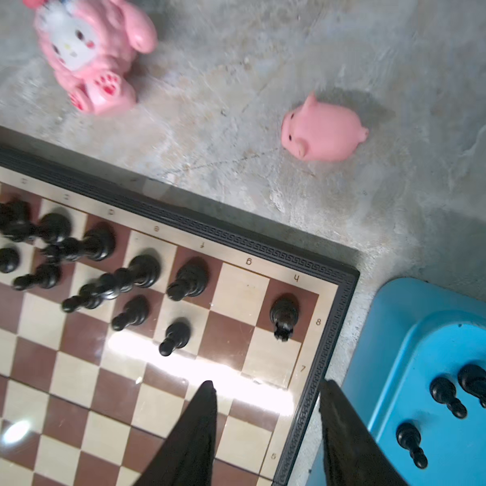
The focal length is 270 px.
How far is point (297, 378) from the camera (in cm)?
17.6
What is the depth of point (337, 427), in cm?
7.2
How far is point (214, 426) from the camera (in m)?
0.092
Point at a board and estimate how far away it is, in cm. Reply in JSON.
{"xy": [52, 399], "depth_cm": 19.2}
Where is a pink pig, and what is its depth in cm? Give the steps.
Location: (322, 130)
Opposite edges: (297, 108), (348, 157)
Size in pixels = √((348 - 297)² + (157 - 108)²) = 71 px
Real size ≈ 3.8 cm
Depth = focal length × real size / size in pixels = 270 × 3.8 / 71 = 14.5 cm
